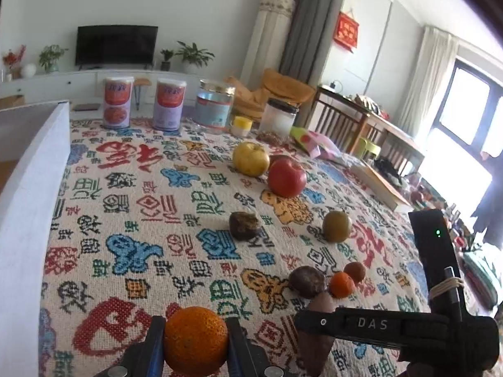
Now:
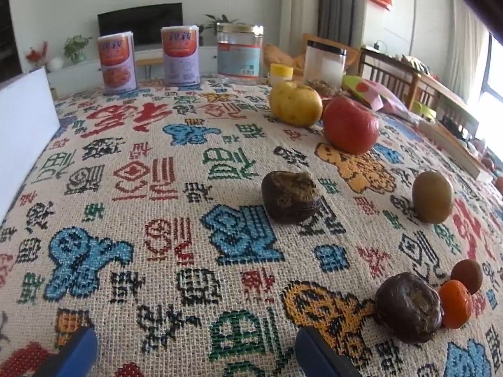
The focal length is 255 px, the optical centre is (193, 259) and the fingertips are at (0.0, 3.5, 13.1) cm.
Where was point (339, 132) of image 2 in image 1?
[278, 184]
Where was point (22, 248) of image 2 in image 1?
[84, 244]
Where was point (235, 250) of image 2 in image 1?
[215, 252]
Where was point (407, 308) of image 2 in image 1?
[304, 280]
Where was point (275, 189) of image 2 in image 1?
[237, 222]
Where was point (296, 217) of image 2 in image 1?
[247, 237]
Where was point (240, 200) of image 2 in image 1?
[216, 227]
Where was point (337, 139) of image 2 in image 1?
[276, 188]
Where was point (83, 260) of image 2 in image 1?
[134, 253]
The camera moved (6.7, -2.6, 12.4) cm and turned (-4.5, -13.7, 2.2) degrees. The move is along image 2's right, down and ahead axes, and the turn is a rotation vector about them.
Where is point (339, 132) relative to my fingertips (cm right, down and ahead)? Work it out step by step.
Same point in image 1: (278, 184)
Lens distortion: too large to triangulate
Depth ≈ 20.8 cm
Right of the camera ≈ 15.2 cm
Down from the camera ≈ -13.2 cm
From the fingertips = (right, down, depth) − fingertips = (15.2, -13.2, 20.8) − (0.0, 3.5, 13.1) = (15.2, -16.7, 7.7) cm
Between the fingers? no
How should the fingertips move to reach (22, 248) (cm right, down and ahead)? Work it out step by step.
Same point in image 1: (84, 244)
Lens distortion: too large to triangulate
Depth ≈ 15.3 cm
Right of the camera ≈ -12.2 cm
Down from the camera ≈ -0.8 cm
From the fingertips = (right, down, depth) − fingertips = (-12.2, -0.8, 15.3) − (0.0, 3.5, 13.1) = (-12.2, -4.3, 2.2) cm
Between the fingers? no
